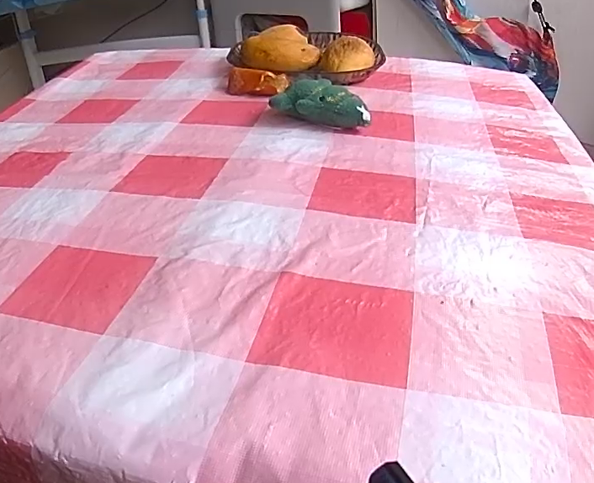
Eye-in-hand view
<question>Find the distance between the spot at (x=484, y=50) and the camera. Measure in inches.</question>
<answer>45.2 in</answer>
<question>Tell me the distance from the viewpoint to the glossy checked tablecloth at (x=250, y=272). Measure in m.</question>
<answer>0.218 m</answer>
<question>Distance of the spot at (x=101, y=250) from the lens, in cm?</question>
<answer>23.2 cm</answer>
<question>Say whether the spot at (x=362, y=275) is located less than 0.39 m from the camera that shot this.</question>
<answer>yes</answer>
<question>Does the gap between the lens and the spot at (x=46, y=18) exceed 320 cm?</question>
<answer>no</answer>
